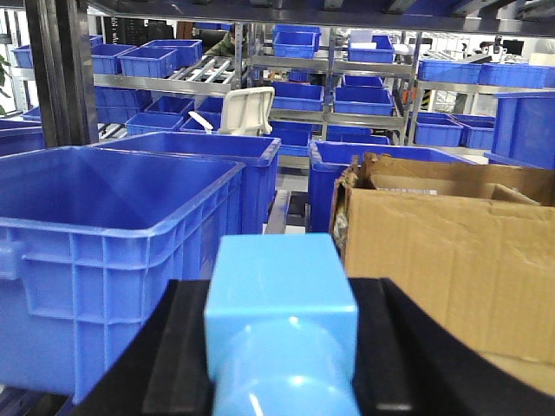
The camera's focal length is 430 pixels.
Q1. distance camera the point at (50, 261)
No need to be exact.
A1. Around 0.34 m.

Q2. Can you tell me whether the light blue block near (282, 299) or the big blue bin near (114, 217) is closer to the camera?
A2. The light blue block.

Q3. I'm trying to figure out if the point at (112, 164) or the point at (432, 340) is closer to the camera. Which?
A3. The point at (432, 340).

